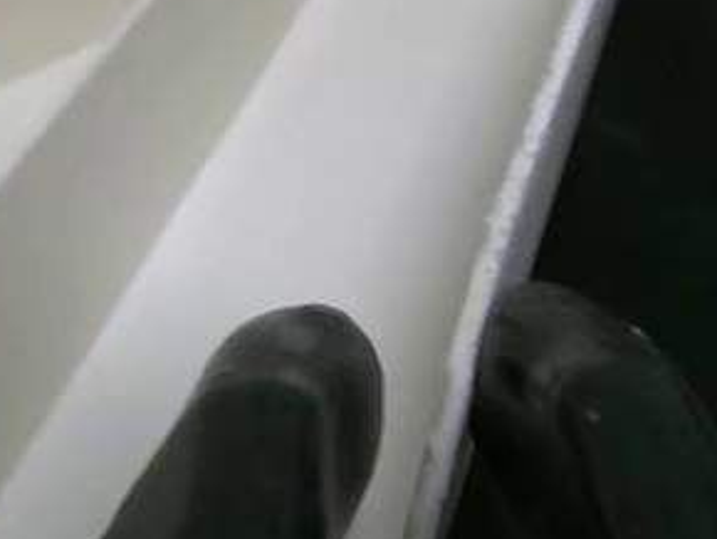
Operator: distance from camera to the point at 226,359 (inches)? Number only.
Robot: 3.3
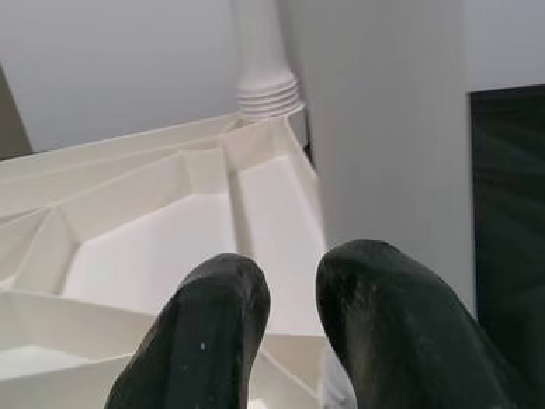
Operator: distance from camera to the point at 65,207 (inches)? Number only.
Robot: 13.4
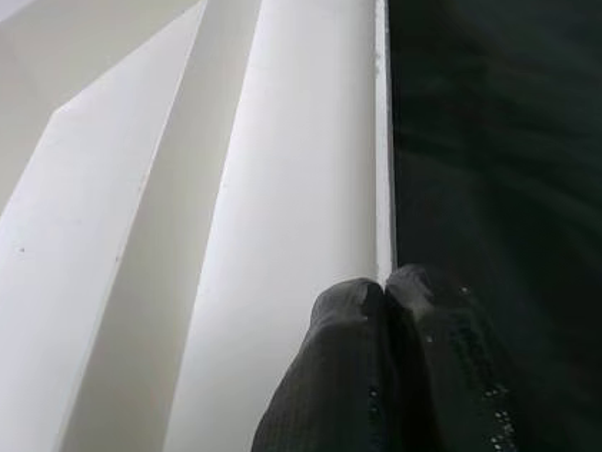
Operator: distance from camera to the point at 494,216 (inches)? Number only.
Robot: 7.2
